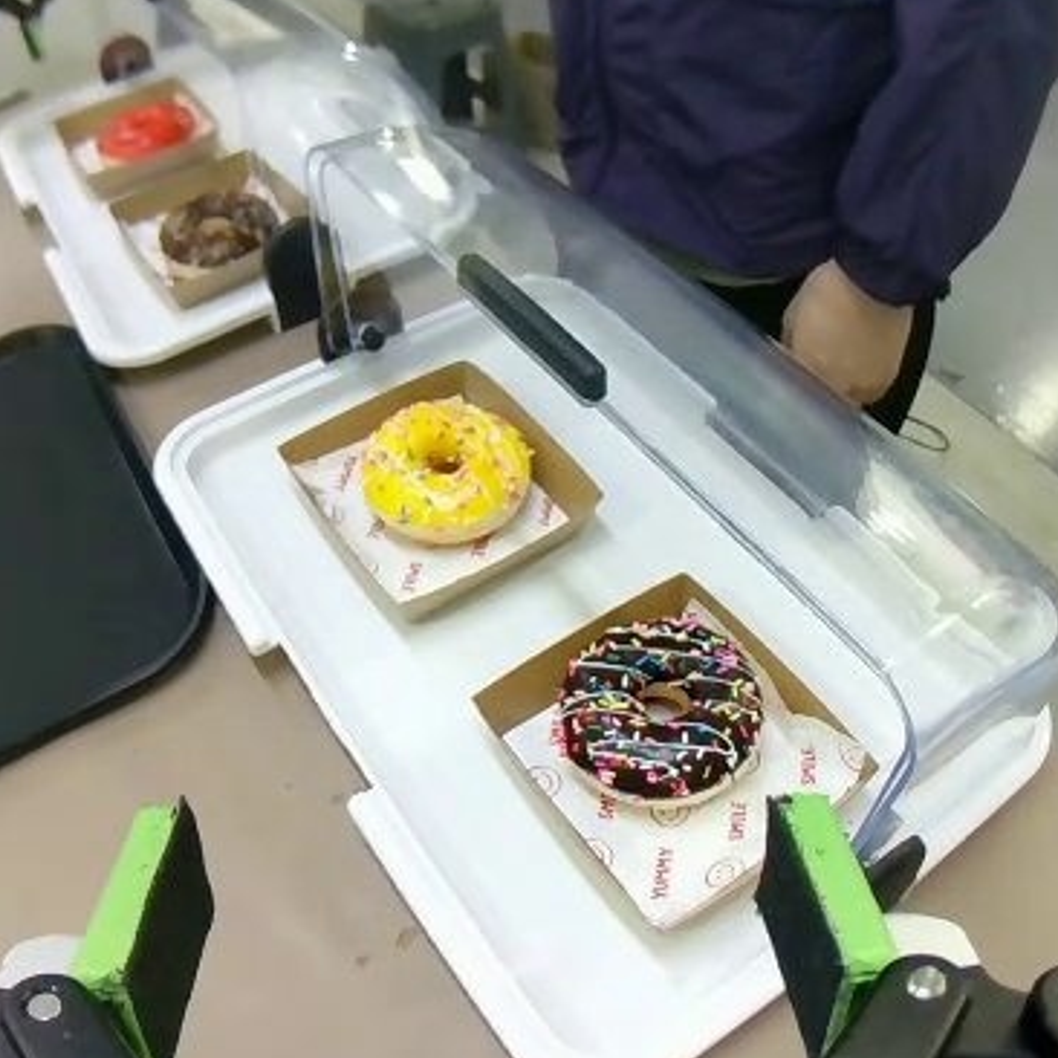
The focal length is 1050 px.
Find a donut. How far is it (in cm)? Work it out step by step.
Position in the image: (674, 660)
Edges: (559, 709), (761, 709)
Size in the image = 761 - 559 = 202 px
Actual size ~ 9.1 cm
Distance from the camera = focal length * actual size / size in the image = 1050 * 9.1 / 202 = 47.3 cm
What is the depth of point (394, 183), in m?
0.547
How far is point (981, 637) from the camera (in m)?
0.355
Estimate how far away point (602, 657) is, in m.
0.475
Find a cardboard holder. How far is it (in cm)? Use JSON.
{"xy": [559, 472], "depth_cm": 57.2}
